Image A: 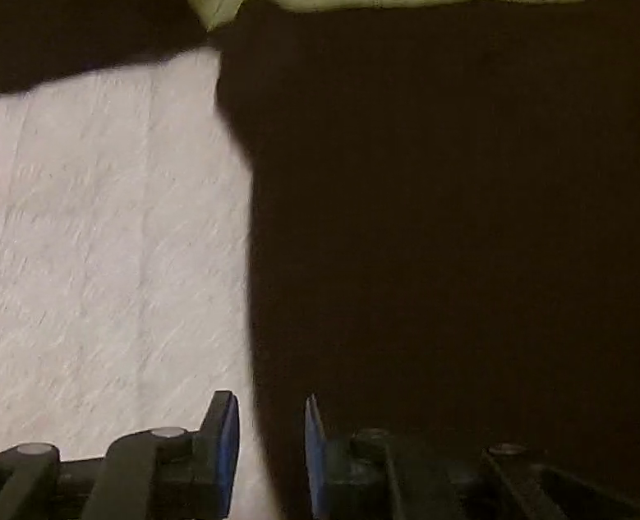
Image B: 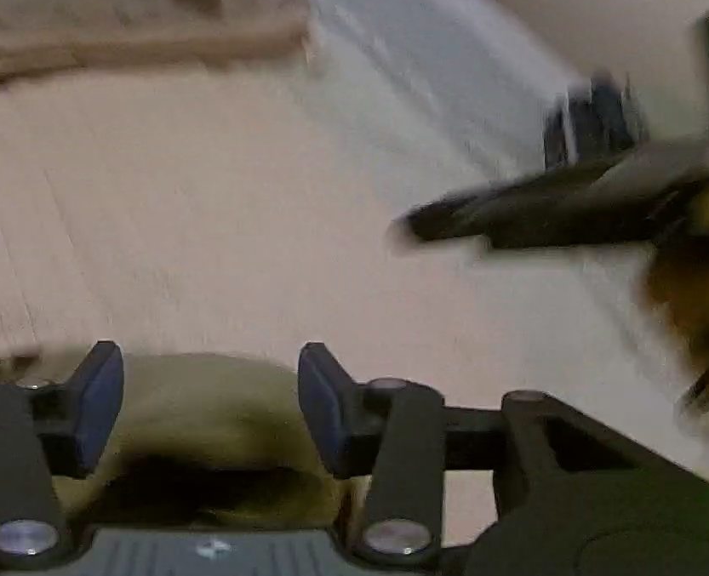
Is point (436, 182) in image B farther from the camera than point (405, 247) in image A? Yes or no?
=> yes
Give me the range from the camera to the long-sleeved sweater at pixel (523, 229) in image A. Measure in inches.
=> 10.4 inches
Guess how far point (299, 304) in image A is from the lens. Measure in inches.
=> 9.7 inches
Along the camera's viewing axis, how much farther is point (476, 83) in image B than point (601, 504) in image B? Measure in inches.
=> 36.4 inches
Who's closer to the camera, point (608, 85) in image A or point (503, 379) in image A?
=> point (503, 379) in image A
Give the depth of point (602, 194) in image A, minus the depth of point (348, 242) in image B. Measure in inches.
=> -13.8 inches
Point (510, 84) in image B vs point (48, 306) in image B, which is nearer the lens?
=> point (48, 306) in image B
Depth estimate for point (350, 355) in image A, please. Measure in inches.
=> 9.4 inches
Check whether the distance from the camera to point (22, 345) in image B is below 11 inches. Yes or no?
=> no
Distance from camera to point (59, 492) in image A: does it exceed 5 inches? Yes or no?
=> no
